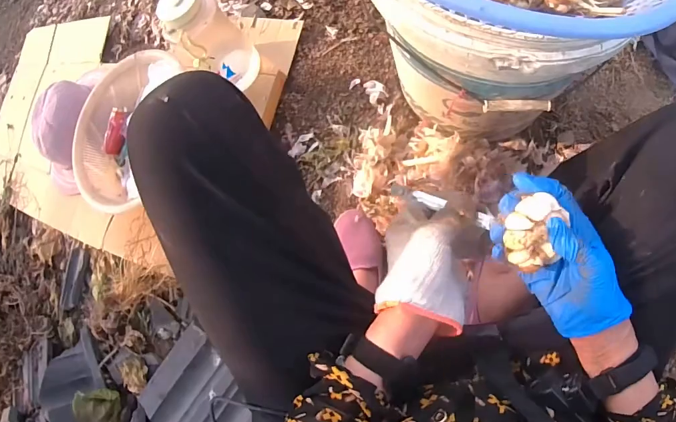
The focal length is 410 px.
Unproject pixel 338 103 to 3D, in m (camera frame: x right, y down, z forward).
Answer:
(-0.003, -0.187, 0.706)

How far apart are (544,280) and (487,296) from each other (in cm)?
23.2

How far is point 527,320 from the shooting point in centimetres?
34.4

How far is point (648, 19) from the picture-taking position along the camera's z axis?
8.07 inches

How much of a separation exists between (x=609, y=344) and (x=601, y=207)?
126mm

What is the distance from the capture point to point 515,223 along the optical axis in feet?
0.967

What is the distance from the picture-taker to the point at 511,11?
221 mm

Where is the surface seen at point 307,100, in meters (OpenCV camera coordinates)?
(-0.060, -0.195, 0.722)

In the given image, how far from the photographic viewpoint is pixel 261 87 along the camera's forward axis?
70.6cm

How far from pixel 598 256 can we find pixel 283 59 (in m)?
0.626

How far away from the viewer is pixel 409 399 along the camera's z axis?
0.336 meters

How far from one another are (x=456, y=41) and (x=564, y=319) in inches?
10.03

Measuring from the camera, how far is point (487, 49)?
11.95 inches

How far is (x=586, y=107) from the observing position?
60.5 cm

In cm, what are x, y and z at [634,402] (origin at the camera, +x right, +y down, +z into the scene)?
(24.4, 17.7, 25.9)

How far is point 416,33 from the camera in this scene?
0.336 m

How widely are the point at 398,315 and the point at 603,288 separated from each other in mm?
169

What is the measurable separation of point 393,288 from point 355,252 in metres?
0.296
